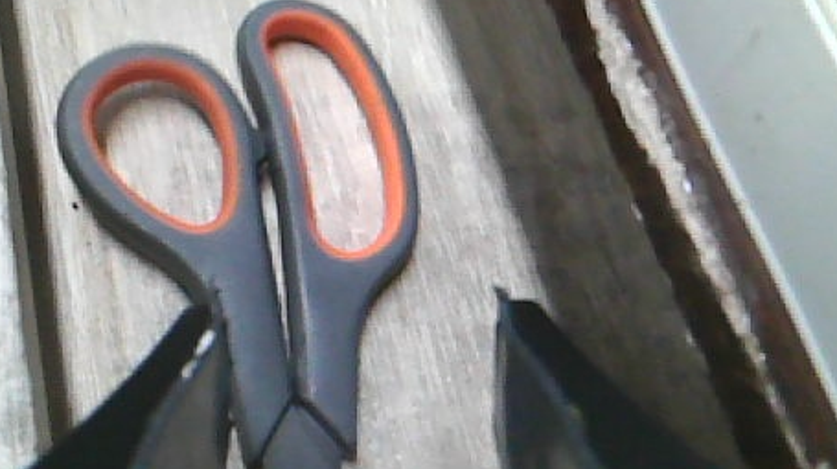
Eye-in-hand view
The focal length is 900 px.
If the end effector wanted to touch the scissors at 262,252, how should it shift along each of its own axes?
23 millimetres left, 23 millimetres down, 73 millimetres forward.
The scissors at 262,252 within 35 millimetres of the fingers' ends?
No.
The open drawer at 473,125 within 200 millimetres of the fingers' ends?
Yes.
